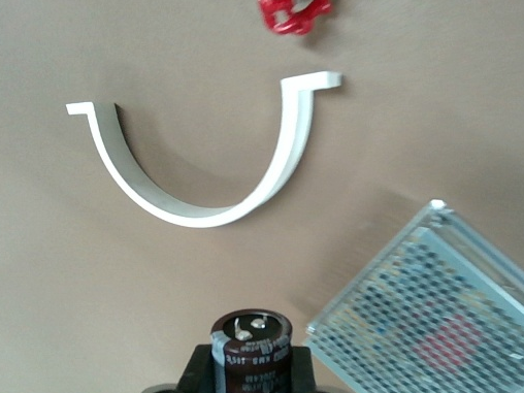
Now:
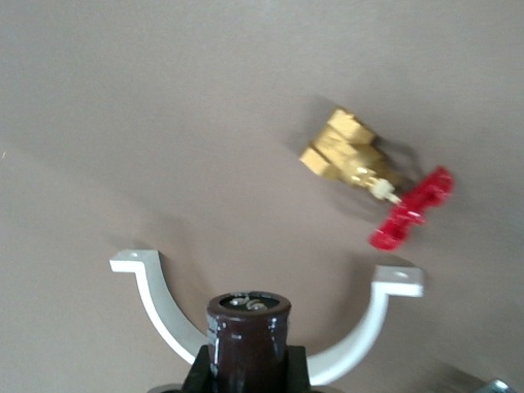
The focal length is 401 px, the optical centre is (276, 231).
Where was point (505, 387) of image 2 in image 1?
[442, 206]
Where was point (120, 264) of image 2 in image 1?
[72, 108]
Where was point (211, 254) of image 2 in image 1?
[156, 97]
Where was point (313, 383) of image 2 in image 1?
[242, 210]
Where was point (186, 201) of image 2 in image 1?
[130, 45]
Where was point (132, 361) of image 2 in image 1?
[105, 226]
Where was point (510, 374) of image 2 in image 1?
[445, 190]
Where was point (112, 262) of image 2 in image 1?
[68, 107]
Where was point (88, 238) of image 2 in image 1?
[60, 102]
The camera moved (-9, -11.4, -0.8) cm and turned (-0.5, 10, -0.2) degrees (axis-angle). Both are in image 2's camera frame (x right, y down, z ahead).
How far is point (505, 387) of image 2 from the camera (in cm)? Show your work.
In image 1: (442, 206)
Lens distortion: small
Without the rotation = (442, 206) rotated by (0.5, -10, 0.2) degrees = (365, 204)
Disparity in y = 204 − 387 = -183 px
Pixels from centre = 204 − 231 = -27 px
Depth = (focal length × move down − pixels from centre × move ahead) / disparity = (401 × (-11.4) − (-27) × (-0.8)) / (-183) = (-4571.4 − 21.6) / (-183) = -4593 / (-183) = 25.1 cm
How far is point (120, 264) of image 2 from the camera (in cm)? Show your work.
In image 1: (72, 108)
Lens distortion: small
Without the rotation = (72, 108) rotated by (0.5, -10, 0.2) degrees = (-26, 89)
Disparity in y = 89 − 264 = -175 px
Pixels from centre = 89 − 231 = -142 px
Depth = (focal length × move down − pixels from centre × move ahead) / disparity = (401 × (-11.4) − (-142) × (-0.8)) / (-175) = (-4571.4 − 113.6) / (-175) = -4685 / (-175) = 26.8 cm
